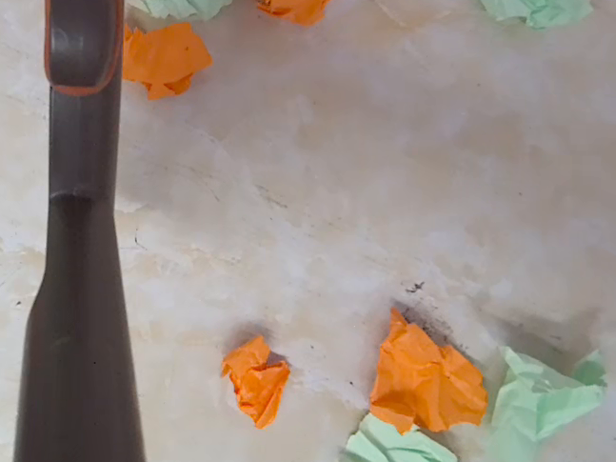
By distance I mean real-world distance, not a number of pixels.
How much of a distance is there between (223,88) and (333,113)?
0.197ft

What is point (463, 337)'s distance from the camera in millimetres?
371

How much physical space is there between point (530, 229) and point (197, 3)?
0.672 ft

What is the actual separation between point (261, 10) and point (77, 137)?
9.23 inches

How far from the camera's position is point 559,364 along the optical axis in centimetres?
38.4

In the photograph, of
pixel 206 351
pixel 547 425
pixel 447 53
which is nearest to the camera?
pixel 206 351

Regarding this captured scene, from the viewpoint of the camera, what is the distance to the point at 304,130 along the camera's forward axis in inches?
14.10

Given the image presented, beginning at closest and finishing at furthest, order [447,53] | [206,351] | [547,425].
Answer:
1. [206,351]
2. [547,425]
3. [447,53]

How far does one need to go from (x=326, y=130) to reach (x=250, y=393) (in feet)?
0.44

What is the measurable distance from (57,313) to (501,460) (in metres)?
0.30

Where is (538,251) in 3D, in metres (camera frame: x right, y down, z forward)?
(0.108, 0.008, 0.387)

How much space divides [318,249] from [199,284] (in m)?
0.06

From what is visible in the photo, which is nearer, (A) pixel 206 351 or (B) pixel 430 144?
(A) pixel 206 351

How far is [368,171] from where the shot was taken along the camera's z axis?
1.200 feet

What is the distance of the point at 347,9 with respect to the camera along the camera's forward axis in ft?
1.22

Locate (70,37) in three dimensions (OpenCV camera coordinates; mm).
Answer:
(-49, -38, 125)

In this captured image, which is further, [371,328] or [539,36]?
[539,36]

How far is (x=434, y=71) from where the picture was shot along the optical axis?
1.253 ft

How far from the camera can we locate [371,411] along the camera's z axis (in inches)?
13.63

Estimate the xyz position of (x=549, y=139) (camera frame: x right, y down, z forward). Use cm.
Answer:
(11.7, -4.7, 39.6)

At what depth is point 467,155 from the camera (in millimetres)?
382

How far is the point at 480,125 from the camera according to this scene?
1.266 ft
